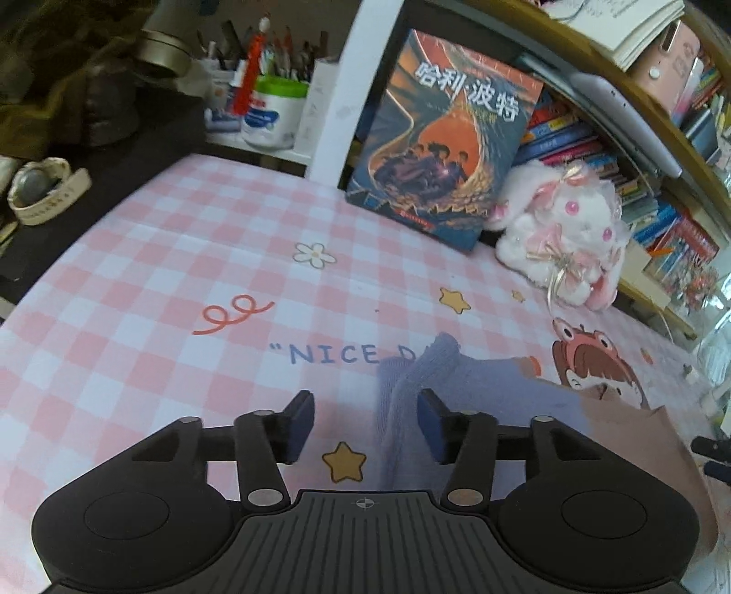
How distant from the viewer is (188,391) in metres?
0.175

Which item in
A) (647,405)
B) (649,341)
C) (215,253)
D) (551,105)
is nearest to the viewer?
(215,253)

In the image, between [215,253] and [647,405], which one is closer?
[215,253]

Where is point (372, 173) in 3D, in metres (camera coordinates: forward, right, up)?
(0.369, 0.007, 0.162)

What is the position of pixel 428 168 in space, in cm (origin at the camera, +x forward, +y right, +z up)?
(35.5, 6.9, 16.4)

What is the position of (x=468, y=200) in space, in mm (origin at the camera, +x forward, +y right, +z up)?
(359, 114, 129)

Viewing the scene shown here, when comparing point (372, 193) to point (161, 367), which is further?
point (372, 193)

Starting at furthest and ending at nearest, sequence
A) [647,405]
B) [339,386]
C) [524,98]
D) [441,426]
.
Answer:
[647,405] → [524,98] → [339,386] → [441,426]

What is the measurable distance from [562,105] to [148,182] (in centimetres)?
55.9

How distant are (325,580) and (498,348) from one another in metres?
0.284

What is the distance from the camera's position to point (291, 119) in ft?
1.345

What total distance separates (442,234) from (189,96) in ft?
1.283

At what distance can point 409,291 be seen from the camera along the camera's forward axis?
1.013 feet

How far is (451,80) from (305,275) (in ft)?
0.886

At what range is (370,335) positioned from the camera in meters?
0.255

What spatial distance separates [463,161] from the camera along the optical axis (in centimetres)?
34.2

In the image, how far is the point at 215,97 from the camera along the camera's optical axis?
44.4 cm

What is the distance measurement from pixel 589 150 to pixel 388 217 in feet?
1.148

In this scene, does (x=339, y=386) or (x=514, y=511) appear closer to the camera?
(x=514, y=511)

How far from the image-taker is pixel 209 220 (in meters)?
0.287

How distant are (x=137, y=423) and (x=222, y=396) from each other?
0.177 feet

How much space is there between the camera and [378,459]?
0.187m

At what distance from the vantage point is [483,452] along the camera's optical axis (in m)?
0.077
